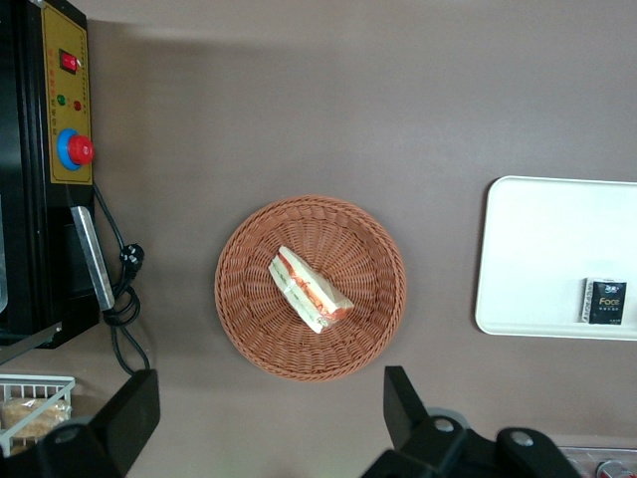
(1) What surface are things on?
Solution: They are on a plain, smooth greyish-beige surface.
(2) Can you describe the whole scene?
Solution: A sandwich sits in a round woven basket in the middle, with a white tray holding a small dark box to the right. On the left are a black machine with a yellow control panel, a coiled black cord and a white rack holding a packaged item. Dark gripper parts show along the bottom edge.
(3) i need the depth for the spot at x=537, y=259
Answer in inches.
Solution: about 25.3 inches
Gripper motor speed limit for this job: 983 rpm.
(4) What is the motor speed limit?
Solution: 983 rpm
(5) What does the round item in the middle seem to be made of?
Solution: Woven wicker or rattan
